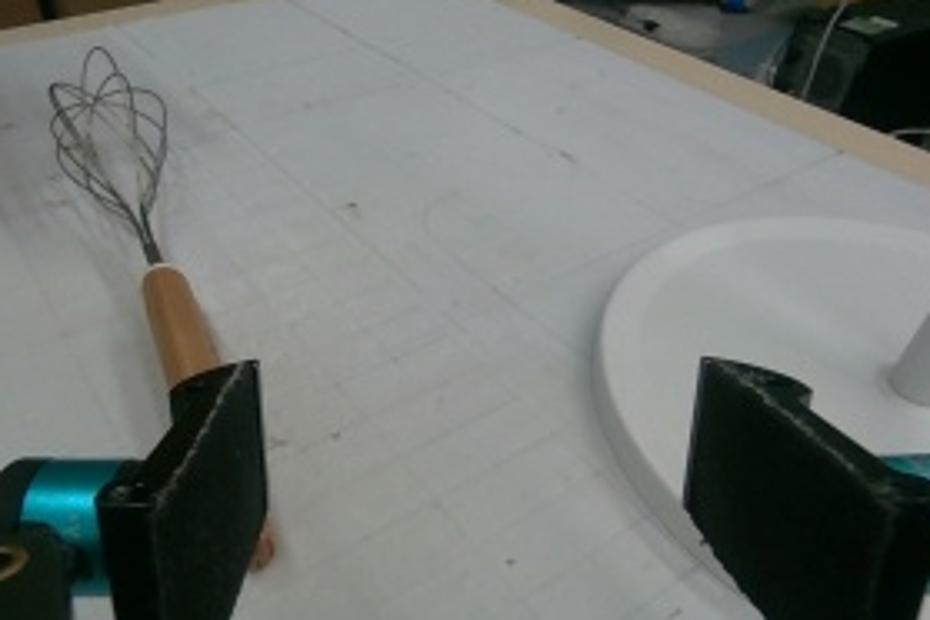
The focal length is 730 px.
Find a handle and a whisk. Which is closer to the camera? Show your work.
Handle: pixel (171, 301), depth ≈ 24.6 cm
Whisk: pixel (105, 108), depth ≈ 41.5 cm
Comparison: 24.6 < 41.5
Closer: handle
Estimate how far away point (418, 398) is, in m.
0.244
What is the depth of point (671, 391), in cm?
22.9
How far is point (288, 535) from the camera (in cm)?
20.5
